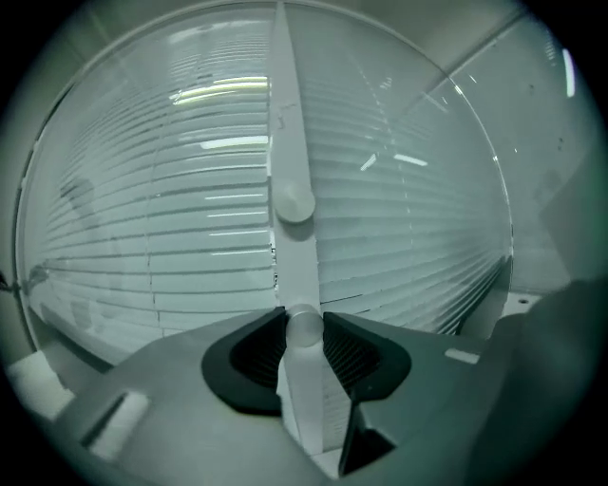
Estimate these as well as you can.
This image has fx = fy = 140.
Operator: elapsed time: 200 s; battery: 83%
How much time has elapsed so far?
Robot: The elapsed time is 200 s.
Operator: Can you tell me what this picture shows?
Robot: A fisheye view shows a gripper with dark jaws in front of a pale vertical strip with round white knobs, with horizontal slatted surfaces on both sides.
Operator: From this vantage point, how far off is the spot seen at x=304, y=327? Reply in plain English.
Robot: Measured from the camera, the spot seen at x=304, y=327 is 4.2 in away.
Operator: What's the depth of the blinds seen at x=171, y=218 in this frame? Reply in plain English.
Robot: The range from the camera to the blinds seen at x=171, y=218 is 4.4 in.
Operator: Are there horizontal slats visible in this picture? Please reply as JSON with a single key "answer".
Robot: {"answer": "yes"}
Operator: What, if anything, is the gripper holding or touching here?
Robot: It seems to have a small round white knob between its dark jaws.
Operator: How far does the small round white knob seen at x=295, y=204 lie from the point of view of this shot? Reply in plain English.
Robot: Seen from the camera, the small round white knob seen at x=295, y=204 lies at a depth of 4.0 in.
